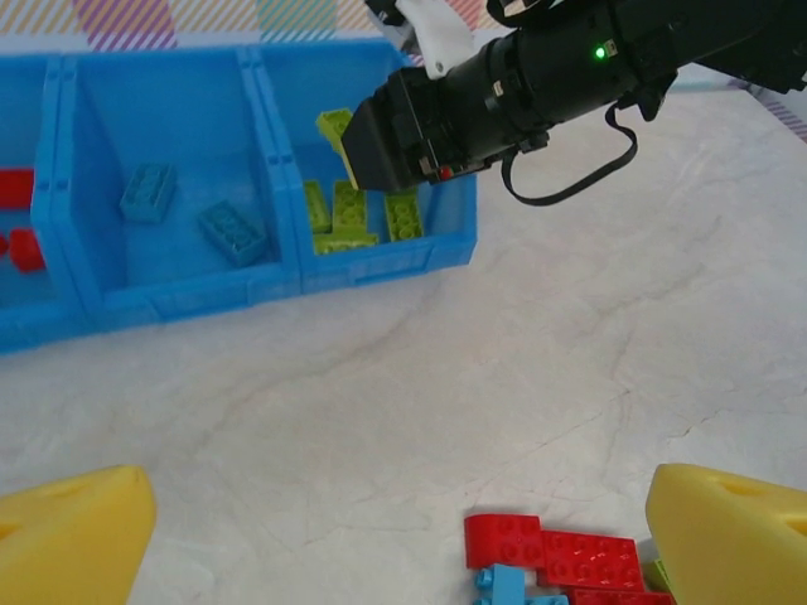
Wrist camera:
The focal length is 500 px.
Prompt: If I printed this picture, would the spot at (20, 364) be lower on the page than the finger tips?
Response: No.

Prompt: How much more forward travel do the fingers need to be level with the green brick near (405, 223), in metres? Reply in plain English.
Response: The forward distance from the fingertips along the tool axis to the green brick near (405, 223) is 0.390 metres.

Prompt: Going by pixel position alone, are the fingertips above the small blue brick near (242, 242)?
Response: No.

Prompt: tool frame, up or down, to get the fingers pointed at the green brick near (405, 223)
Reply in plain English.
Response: In the tool frame, the vertical direction toward the green brick near (405, 223) is down.

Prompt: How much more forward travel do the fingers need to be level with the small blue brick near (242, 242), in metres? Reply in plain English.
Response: The forward distance from the fingertips along the tool axis to the small blue brick near (242, 242) is 0.350 metres.

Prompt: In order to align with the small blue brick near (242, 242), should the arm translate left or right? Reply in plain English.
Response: The small blue brick near (242, 242) is positioned to the gripper's left.

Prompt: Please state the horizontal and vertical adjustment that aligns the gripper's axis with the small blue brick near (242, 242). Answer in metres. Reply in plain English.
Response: To center the small blue brick near (242, 242) on the tool axis, the gripper moves 0.136 metres left and 0.071 metres down.

